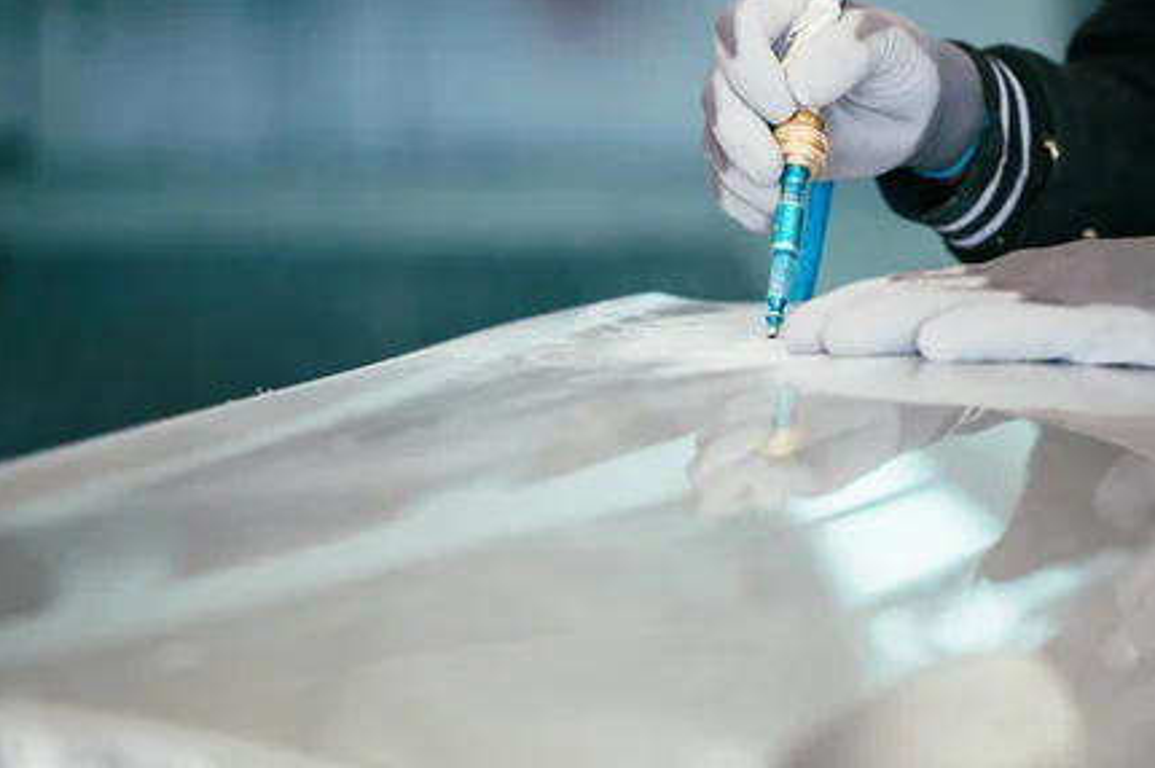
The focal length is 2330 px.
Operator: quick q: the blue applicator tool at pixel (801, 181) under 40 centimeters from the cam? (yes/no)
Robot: no
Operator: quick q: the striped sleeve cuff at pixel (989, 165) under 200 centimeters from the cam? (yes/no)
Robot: yes
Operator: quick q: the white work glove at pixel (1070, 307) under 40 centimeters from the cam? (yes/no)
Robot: no
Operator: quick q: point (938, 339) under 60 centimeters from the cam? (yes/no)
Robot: no
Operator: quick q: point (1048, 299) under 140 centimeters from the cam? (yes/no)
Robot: yes
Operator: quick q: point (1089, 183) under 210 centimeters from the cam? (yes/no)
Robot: yes
